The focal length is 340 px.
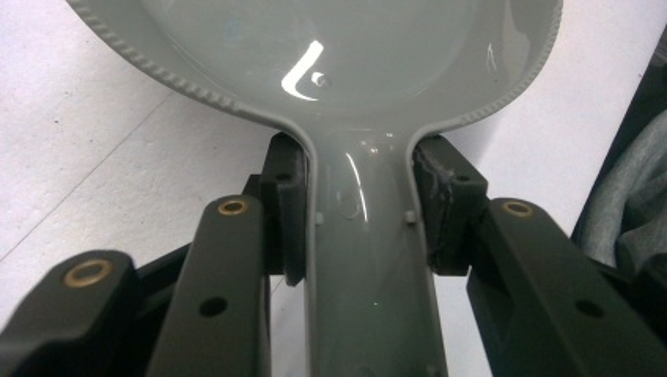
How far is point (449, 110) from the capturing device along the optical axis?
114 millimetres

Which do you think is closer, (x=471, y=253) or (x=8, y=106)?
(x=471, y=253)

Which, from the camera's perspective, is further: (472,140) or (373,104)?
(472,140)

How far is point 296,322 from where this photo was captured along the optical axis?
142 mm

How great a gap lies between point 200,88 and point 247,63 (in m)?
0.037

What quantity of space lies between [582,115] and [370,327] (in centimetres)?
18.8

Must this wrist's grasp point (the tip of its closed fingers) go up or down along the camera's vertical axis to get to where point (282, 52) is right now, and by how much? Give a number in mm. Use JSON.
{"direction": "up", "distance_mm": 46}

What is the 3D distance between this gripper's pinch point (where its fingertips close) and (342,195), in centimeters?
1.5

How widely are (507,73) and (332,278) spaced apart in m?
0.098

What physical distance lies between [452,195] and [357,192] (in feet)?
0.085

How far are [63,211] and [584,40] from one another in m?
0.290

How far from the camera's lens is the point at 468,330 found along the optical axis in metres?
0.151

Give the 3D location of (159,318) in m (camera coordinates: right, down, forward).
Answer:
(-0.034, 0.025, 0.066)

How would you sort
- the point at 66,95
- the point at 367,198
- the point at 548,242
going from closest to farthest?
1. the point at 548,242
2. the point at 367,198
3. the point at 66,95

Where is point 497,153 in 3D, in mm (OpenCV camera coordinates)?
(85, -19, 177)

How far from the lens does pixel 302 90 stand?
0.409 feet

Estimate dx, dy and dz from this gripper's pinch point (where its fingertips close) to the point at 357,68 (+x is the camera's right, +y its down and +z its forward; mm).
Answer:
(5, -42, 24)

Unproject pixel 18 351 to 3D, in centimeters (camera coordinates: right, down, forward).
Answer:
(-4.2, 2.2, 4.5)

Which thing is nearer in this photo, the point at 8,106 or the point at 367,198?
the point at 367,198

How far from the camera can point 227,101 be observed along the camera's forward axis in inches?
3.52

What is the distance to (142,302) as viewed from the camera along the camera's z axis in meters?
0.066

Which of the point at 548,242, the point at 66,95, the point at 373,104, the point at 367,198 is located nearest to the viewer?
the point at 548,242

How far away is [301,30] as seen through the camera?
129mm

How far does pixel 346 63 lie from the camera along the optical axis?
13.1 cm

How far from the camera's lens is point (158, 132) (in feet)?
0.502

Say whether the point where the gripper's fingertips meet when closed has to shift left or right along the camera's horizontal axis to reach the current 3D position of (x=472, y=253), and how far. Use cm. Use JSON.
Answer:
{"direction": "right", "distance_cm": 3.0}

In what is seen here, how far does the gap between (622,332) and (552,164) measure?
155 mm
